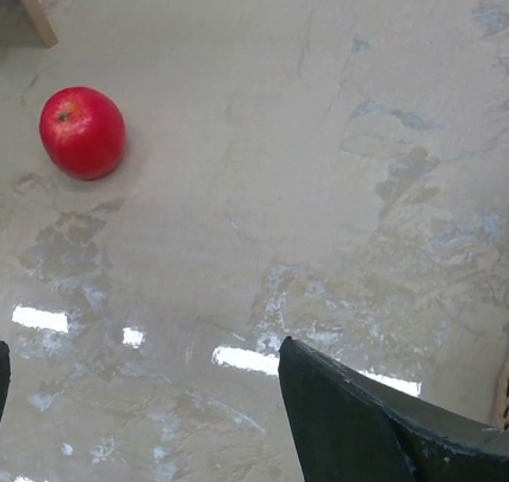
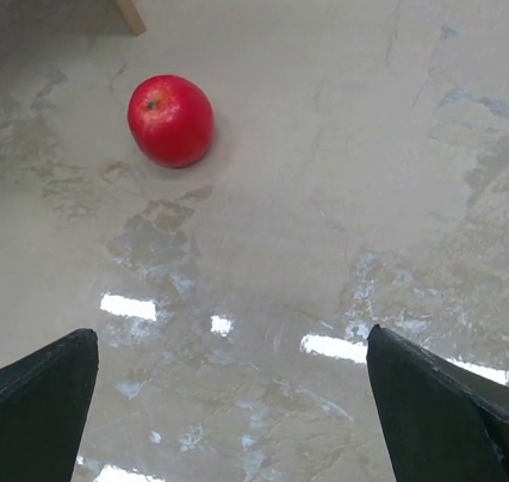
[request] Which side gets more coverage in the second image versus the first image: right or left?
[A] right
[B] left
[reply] B
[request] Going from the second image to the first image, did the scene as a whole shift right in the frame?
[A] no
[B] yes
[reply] A
